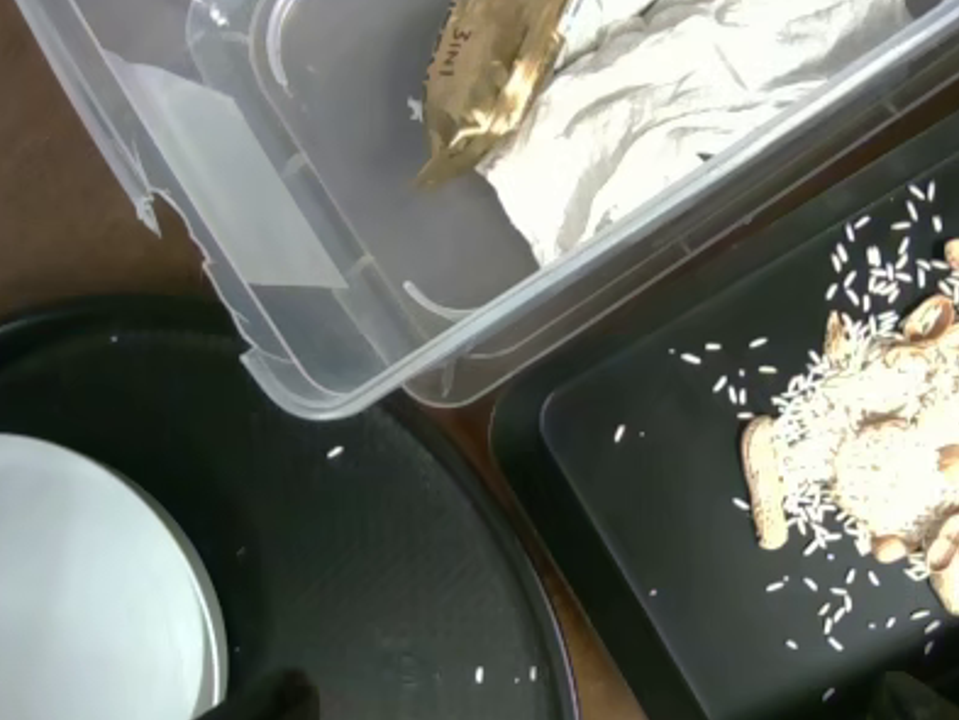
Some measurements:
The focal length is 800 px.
Relative to the gripper, how far over to the left or right is the plate at (25, 628)? A rough figure will do. Reply in plain English.
=> Looks like 25cm left.
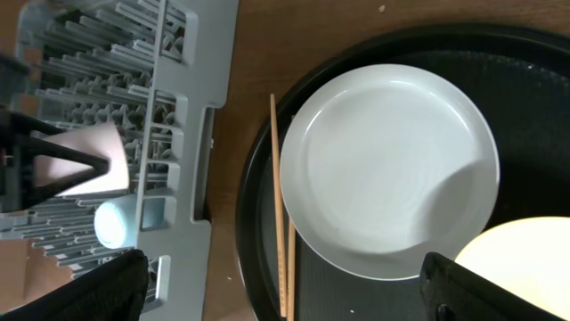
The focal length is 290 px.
Relative to the gripper, how far over to the left or right is the plate at (390, 159)? A rough figure will do. Reply in plain English.
=> Looks like 10cm right.
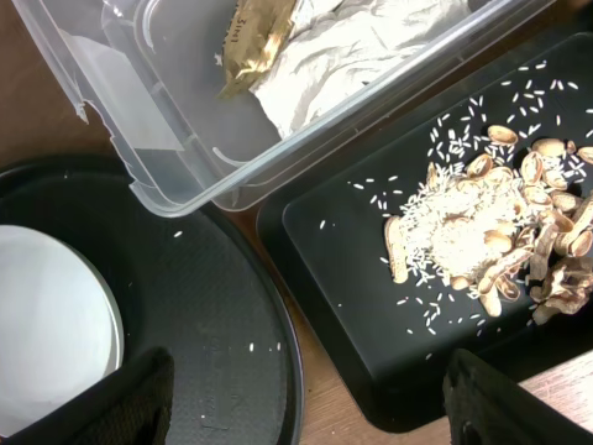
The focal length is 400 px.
Relative to the gripper, how far over to the left or right is the plate at (20, 334)? A rough figure will do. Reply in plain English.
=> Looks like 25cm left.
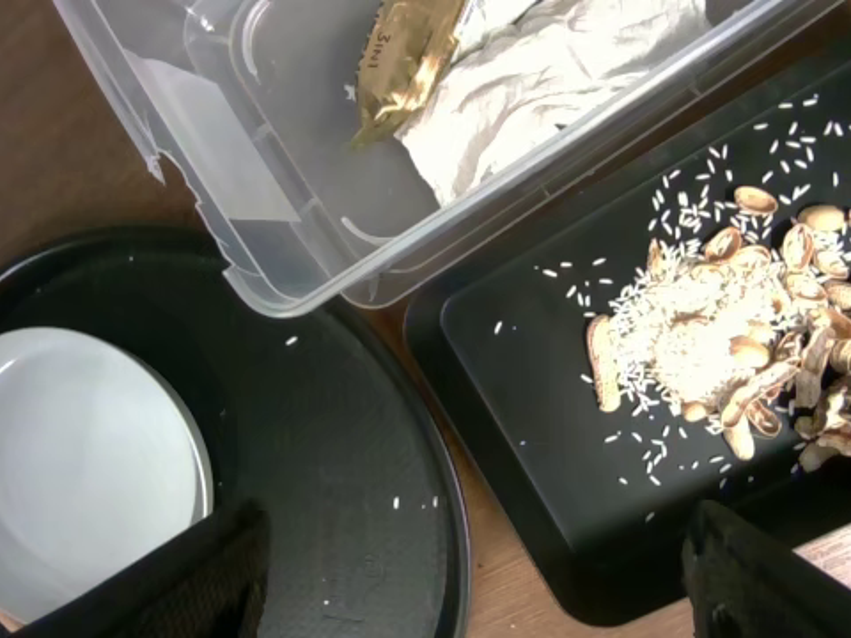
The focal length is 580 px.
Relative to the gripper, how far over to the left or right is the plate at (66, 468)? A rough figure will do. Reply in plain English.
=> Looks like 25cm left.
